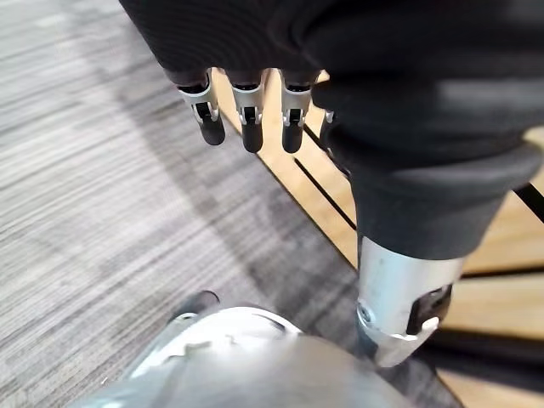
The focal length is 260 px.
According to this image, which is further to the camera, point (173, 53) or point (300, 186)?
point (300, 186)

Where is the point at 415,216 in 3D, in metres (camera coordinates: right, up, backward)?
(0.039, -0.001, -0.074)

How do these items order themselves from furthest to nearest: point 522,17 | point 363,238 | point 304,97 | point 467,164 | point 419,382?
point 419,382, point 304,97, point 363,238, point 467,164, point 522,17

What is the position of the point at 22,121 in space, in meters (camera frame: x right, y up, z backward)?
(-0.635, 0.225, -0.631)

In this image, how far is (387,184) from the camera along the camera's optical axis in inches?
2.78

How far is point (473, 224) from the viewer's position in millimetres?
73

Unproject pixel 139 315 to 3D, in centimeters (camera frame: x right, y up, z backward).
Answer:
(-29.1, -21.7, -53.9)

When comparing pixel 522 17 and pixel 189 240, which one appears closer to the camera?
pixel 522 17

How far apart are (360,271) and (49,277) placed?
0.66m

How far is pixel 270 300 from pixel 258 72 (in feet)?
1.84

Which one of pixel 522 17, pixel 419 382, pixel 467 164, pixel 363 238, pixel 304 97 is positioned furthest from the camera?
pixel 419 382

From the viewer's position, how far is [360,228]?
9.2cm

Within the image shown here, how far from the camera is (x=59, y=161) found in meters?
0.62

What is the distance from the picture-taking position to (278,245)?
668 mm

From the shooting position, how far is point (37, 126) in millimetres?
637

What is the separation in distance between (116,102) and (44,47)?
0.28 meters

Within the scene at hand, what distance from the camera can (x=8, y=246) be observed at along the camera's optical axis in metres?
0.53

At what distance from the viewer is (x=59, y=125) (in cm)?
65.0

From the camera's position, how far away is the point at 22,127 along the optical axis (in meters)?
0.63

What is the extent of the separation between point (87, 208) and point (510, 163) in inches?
28.48

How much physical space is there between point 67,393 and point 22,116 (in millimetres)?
647

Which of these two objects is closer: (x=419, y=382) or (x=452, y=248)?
(x=452, y=248)

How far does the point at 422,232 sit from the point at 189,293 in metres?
0.58
